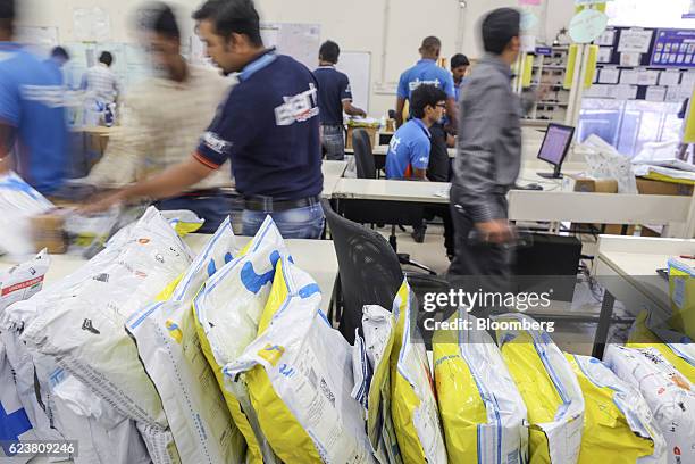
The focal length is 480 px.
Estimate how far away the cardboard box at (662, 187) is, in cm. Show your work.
Edge pixels: (636, 184), (692, 192)
Actual size: about 34.0 cm
Size in the image = sqrt((692 - 636)^2 + (192 - 184)^2) = 57 px
Distance from the camera = focal length * actual size / size in the image = 480 * 34.0 / 57 = 286.3 cm
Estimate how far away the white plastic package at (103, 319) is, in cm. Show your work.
Edge pixels: (170, 223), (65, 367)
Actual size: about 24.0 cm
Size in the image = sqrt((170 - 65)^2 + (367 - 223)^2) = 178 px
Distance from the camera = focal length * actual size / size in the image = 480 * 24.0 / 178 = 64.7 cm
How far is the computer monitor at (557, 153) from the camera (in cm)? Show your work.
Edge pixels: (561, 123), (545, 177)
Actual size: about 38.6 cm
Size in the image = sqrt((561 - 545)^2 + (177 - 123)^2) = 56 px
Distance from the camera = focal length * actual size / size in the image = 480 * 38.6 / 56 = 330.9 cm
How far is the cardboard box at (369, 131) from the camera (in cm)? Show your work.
Edge pixels: (345, 137), (378, 137)
Actual size: about 35.3 cm
Size in the image = 378 - 345 = 33 px
Distance from the camera = focal length * actual size / size in the image = 480 * 35.3 / 33 = 513.5 cm
